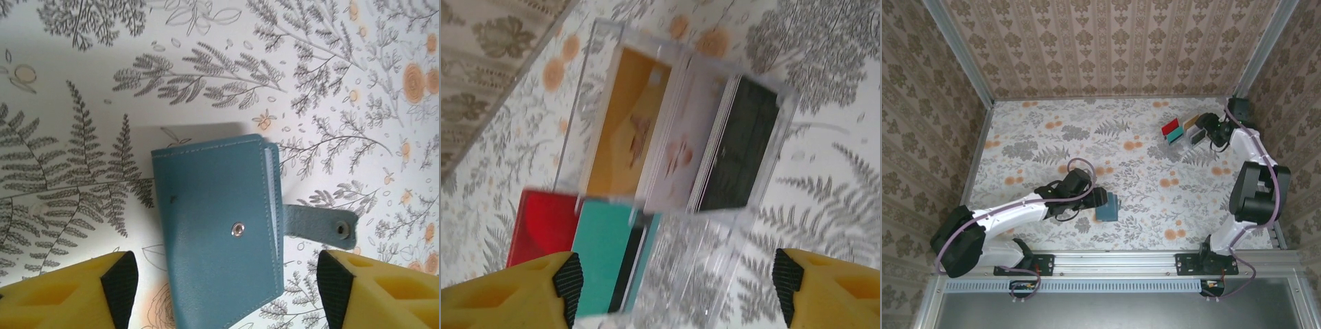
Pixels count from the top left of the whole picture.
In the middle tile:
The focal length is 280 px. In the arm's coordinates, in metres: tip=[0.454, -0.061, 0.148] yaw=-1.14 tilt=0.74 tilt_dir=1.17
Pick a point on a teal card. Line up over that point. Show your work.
Teal card: at (603, 250)
Spot straight below the gripper: (769, 216)
Gap right in the image ≈ -0.086 m
Gap up in the image ≈ -0.018 m
Image right, in the arm's axes = (cos(yaw), sin(yaw)) = (cos(-1.14), sin(-1.14)) = (0.418, -0.909)
Image up, in the arm's axes = (-sin(yaw), cos(yaw)) = (0.909, 0.418)
Move = gap right * image right + gap up * image up = -0.086 * (0.418, -0.909) + (-0.018) * (0.909, 0.418) = (-0.052, 0.071) m
Goal = tip + move = (0.454, -0.061) + (-0.052, 0.071) = (0.402, 0.010) m
Length of the move = sqrt((-0.052)^2 + 0.071^2) = 0.088 m
Lined up already (within 0.02 m)? 0.088 >= 0.02, so no
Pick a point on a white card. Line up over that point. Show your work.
White card: at (679, 145)
Spot straight below the gripper: (769, 216)
Gap right in the image ≈ -0.033 m
Gap up in the image ≈ 0.047 m
Image right, in the arm's axes = (cos(yaw), sin(yaw)) = (cos(-1.14), sin(-1.14)) = (0.418, -0.909)
Image up, in the arm's axes = (-sin(yaw), cos(yaw)) = (0.909, 0.418)
Move = gap right * image right + gap up * image up = -0.033 * (0.418, -0.909) + 0.047 * (0.909, 0.418) = (0.029, 0.050) m
Goal = tip + move = (0.454, -0.061) + (0.029, 0.050) = (0.483, -0.011) m
Length of the move = sqrt(0.029^2 + 0.050^2) = 0.058 m
Lined up already (within 0.02 m)? 0.058 >= 0.02, so no
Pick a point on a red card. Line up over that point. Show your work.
Red card: at (542, 224)
Spot straight below the gripper: (769, 216)
Gap right in the image ≈ -0.112 m
Gap up in the image ≈ 0.001 m
Image right, in the arm's axes = (cos(yaw), sin(yaw)) = (cos(-1.14), sin(-1.14)) = (0.418, -0.909)
Image up, in the arm's axes = (-sin(yaw), cos(yaw)) = (0.909, 0.418)
Move = gap right * image right + gap up * image up = -0.112 * (0.418, -0.909) + 0.001 * (0.909, 0.418) = (-0.046, 0.102) m
Goal = tip + move = (0.454, -0.061) + (-0.046, 0.102) = (0.408, 0.041) m
Length of the move = sqrt((-0.046)^2 + 0.102^2) = 0.112 m
Lined up already (within 0.02 m)? 0.112 >= 0.02, so no
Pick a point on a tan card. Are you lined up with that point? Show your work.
Tan card: at (621, 120)
Spot straight below the gripper: (769, 216)
Gap right in the image ≈ -0.058 m
Gap up in the image ≈ 0.061 m
Image right, in the arm's axes = (cos(yaw), sin(yaw)) = (cos(-1.14), sin(-1.14)) = (0.418, -0.909)
Image up, in the arm's axes = (-sin(yaw), cos(yaw)) = (0.909, 0.418)
Move = gap right * image right + gap up * image up = -0.058 * (0.418, -0.909) + 0.061 * (0.909, 0.418) = (0.031, 0.078) m
Goal = tip + move = (0.454, -0.061) + (0.031, 0.078) = (0.485, 0.017) m
Length of the move = sqrt(0.031^2 + 0.078^2) = 0.084 m
Lined up (within 0.02 m)? 0.084 >= 0.02, so no
